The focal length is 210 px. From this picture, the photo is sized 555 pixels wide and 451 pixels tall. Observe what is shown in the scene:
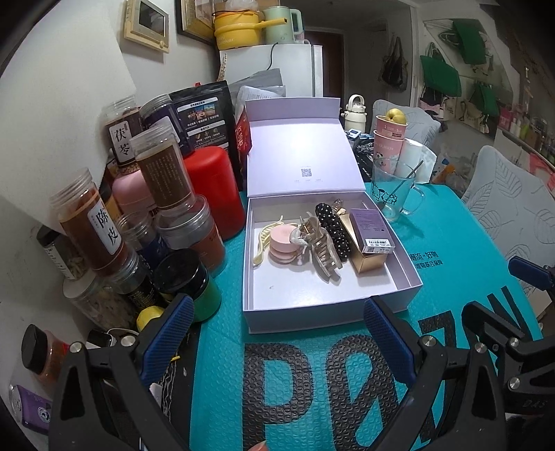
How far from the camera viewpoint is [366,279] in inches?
11.51

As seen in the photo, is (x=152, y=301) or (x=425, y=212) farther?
(x=425, y=212)

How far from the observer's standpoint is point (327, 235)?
0.324 metres

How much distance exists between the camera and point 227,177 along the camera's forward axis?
0.324 metres

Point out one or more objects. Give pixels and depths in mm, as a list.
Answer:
- gold box (368, 258): 278 mm
- spoon (412, 171): 332 mm
- open lilac box (333, 307): 215 mm
- purple box (373, 231): 288 mm
- black studded clip (333, 229): 327 mm
- red canister (212, 194): 312 mm

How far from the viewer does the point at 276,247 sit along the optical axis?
31.7cm

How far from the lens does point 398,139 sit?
429 mm

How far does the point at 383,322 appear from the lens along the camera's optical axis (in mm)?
83

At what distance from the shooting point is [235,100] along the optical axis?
0.569 metres

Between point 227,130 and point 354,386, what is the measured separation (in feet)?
1.568

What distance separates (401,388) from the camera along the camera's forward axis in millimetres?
169

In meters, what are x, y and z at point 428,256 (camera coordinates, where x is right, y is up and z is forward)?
(0.276, -0.039, 0.314)

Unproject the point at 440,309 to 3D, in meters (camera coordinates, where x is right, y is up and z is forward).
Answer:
(0.246, -0.112, 0.235)

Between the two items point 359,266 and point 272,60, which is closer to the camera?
point 359,266

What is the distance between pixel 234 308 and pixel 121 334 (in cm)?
18.3

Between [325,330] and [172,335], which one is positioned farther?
[325,330]

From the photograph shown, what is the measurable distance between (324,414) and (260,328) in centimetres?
13.0

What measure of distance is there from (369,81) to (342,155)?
2.832 meters
